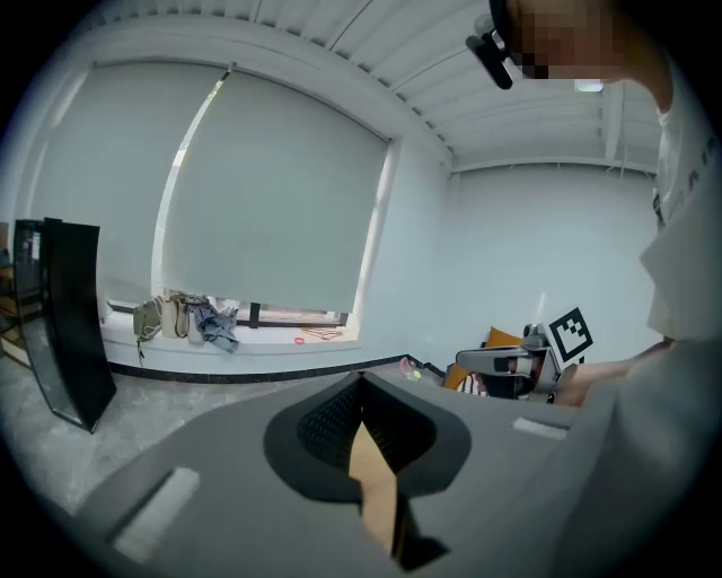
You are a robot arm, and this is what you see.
* **which nearer the surface at (375, 160) or the surface at (270, 163):** surface at (270, 163)
* **further back: the surface at (271, 320) or the surface at (385, 334):** surface at (385, 334)
* **the surface at (375, 160) to the surface at (270, 163) dist (m):** 1.03
* **depth to the surface at (306, 278) (m):** 1.41
* **true distance the surface at (385, 334) to the surface at (306, 278) (m):** 1.05
